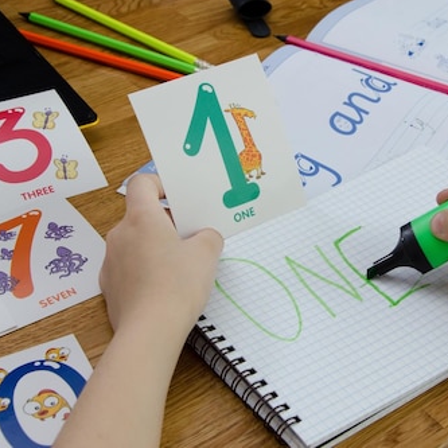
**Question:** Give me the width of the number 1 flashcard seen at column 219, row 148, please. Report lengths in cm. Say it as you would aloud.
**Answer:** seven centimetres

